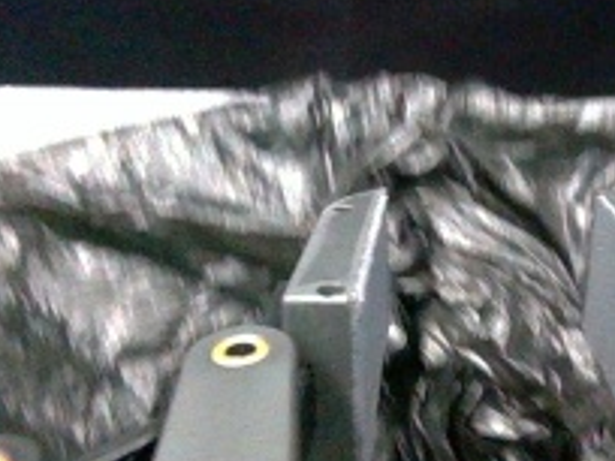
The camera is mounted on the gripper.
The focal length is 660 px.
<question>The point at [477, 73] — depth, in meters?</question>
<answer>1.369 meters.</answer>
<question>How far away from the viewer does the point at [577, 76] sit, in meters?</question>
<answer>1.370 meters.</answer>
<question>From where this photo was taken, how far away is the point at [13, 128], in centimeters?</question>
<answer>130.6 centimeters.</answer>
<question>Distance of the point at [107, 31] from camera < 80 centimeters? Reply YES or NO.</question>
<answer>NO.</answer>
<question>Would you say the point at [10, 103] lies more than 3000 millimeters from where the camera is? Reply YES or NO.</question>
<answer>NO.</answer>
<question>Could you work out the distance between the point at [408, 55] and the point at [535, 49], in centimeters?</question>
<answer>27.2 centimeters.</answer>
